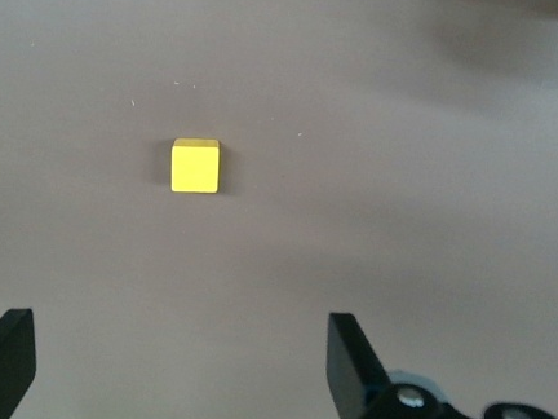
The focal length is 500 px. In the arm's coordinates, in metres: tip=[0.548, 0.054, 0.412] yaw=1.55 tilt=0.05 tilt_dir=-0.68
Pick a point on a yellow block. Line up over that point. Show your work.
Yellow block: pixel (194, 154)
Going straight down, the gripper lands at: (216, 141)
Offset right in the image: about -0.022 m
Offset up in the image: about -0.009 m
Image right, in the arm's axes = (cos(yaw), sin(yaw)) = (cos(1.55), sin(1.55)) = (0.021, 1.000)
Image up, in the arm's axes = (-sin(yaw), cos(yaw)) = (-1.000, 0.021)
Move = offset right * image right + offset up * image up = -0.022 * (0.021, 1.000) + (-0.009) * (-1.000, 0.021) = (0.009, -0.022) m
Goal = tip + move = (0.548, 0.054) + (0.009, -0.022) = (0.557, 0.032) m
Distance to move = sqrt(0.009^2 + (-0.022)^2) = 0.024 m
Lined up to begin with (within 0.02 m)? 0.024 >= 0.02, so no
